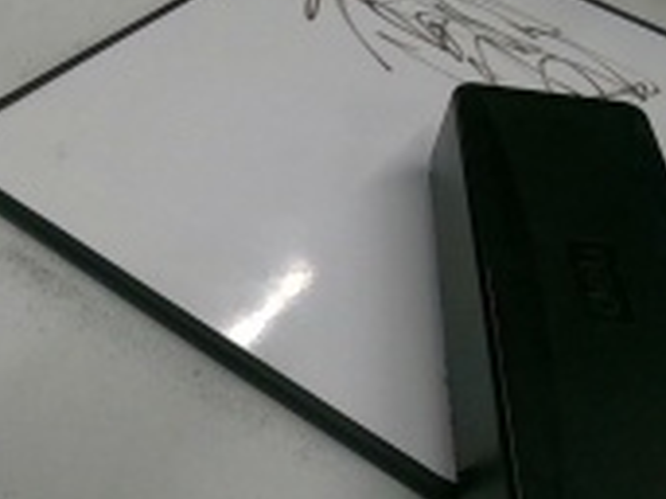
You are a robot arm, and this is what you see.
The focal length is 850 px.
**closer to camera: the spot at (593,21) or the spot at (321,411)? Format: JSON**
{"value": "spot at (321,411)"}

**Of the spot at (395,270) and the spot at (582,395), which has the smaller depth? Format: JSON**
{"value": "spot at (582,395)"}

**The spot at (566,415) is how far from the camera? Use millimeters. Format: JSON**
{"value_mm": 142}

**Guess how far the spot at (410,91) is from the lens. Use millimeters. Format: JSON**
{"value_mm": 251}

